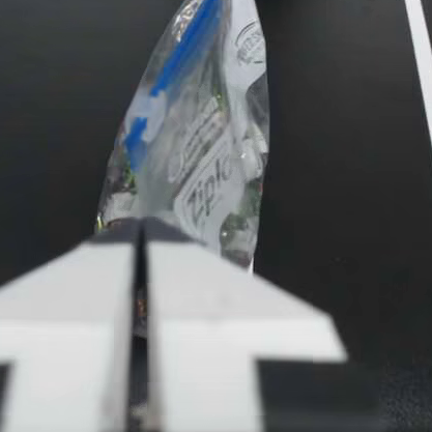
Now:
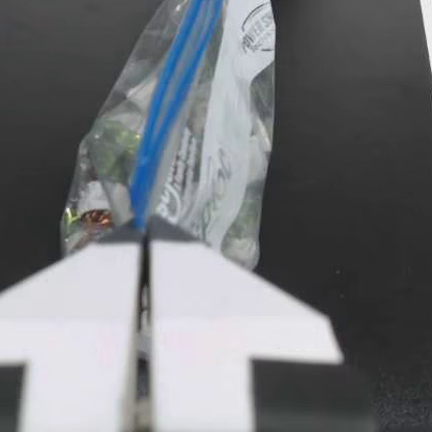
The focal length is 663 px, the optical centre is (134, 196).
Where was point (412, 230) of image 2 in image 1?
[402, 216]
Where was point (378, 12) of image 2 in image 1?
[367, 17]
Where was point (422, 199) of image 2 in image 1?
[410, 187]
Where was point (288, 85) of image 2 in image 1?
[284, 91]
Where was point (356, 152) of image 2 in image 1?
[349, 149]
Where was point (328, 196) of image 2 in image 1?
[324, 190]
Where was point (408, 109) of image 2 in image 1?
[397, 105]
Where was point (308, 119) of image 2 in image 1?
[303, 121]
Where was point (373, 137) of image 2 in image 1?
[364, 133]
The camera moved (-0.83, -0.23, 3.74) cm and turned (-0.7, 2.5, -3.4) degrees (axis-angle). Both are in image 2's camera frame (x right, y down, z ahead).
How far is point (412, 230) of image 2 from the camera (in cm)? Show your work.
Match in image 1: (402, 216)
Lens distortion: small
Without the rotation = (402, 216) rotated by (0.7, -2.5, 3.4) degrees = (367, 222)
Disparity in x = 367 − 412 = -45 px
Pixels from centre = 367 − 134 = 233 px
Depth = (focal length × move right − pixels from centre × move ahead) / disparity = (663 × (-0.83) − 233 × 3.74) / (-45) = (-550.29 − 871.42) / (-45) = -1421.71 / (-45) = 31.6 cm
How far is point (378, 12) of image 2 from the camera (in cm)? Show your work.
Match in image 1: (367, 17)
Lens distortion: small
Without the rotation = (367, 17) rotated by (0.7, -2.5, 3.4) degrees = (346, 24)
Disparity in x = 346 − 378 = -32 px
Pixels from centre = 346 − 134 = 212 px
Depth = (focal length × move right − pixels from centre × move ahead) / disparity = (663 × (-0.83) − 212 × 3.74) / (-32) = (-550.29 − 792.88) / (-32) = -1343.17 / (-32) = 42.0 cm
